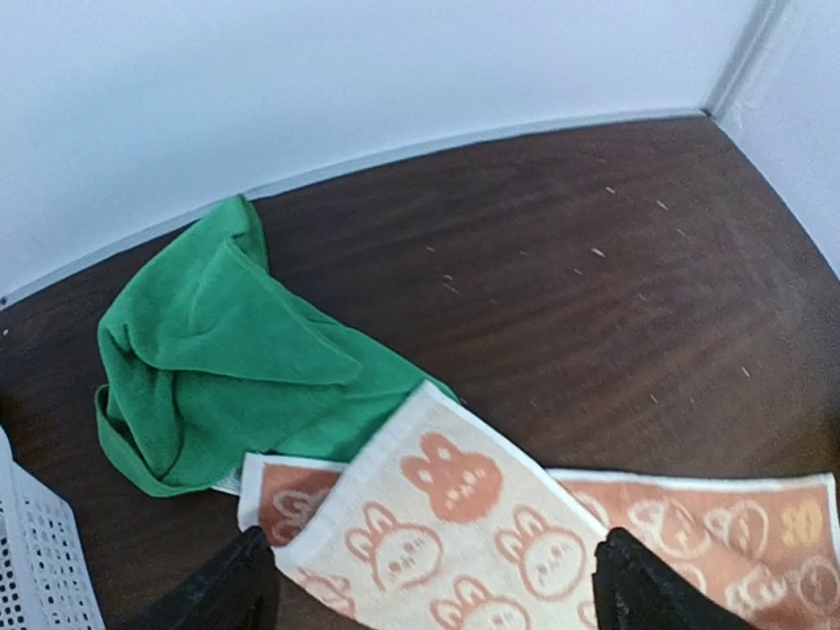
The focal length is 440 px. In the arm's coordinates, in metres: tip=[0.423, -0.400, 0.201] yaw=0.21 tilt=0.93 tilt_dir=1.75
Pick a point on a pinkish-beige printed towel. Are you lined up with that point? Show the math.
Pinkish-beige printed towel: at (441, 532)
Spot straight below the gripper: (421, 553)
Error right in the picture ≈ 0.012 m
Error up in the picture ≈ 0.013 m
Picture right, in the arm's axes = (cos(yaw), sin(yaw)) = (cos(0.21), sin(0.21)) = (0.978, 0.208)
Picture up, in the arm's axes = (-sin(yaw), cos(yaw)) = (-0.208, 0.978)
Move = error right · picture right + error up · picture up = 0.012 · (0.978, 0.208) + 0.013 · (-0.208, 0.978) = (0.009, 0.015) m
Target = tip + move = (0.423, -0.400) + (0.009, 0.015) = (0.432, -0.385) m
Distance to move = √(0.009² + 0.015²) = 0.017 m
Lined up (within 0.02 m)? 0.017 < 0.02, so yes
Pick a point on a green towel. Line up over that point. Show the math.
Green towel: at (226, 368)
Spot straight below the gripper: (421, 553)
Error right in the picture ≈ -0.129 m
Error up in the picture ≈ 0.105 m
Picture right, in the arm's axes = (cos(yaw), sin(yaw)) = (cos(0.21), sin(0.21)) = (0.978, 0.208)
Picture up, in the arm's axes = (-sin(yaw), cos(yaw)) = (-0.208, 0.978)
Move = error right · picture right + error up · picture up = -0.129 · (0.978, 0.208) + 0.105 · (-0.208, 0.978) = (-0.148, 0.076) m
Target = tip + move = (0.423, -0.400) + (-0.148, 0.076) = (0.275, -0.324) m
Distance to move = √((-0.148)² + 0.076²) = 0.166 m
Lined up to begin with (within 0.02 m)? 0.166 ≥ 0.02, so no
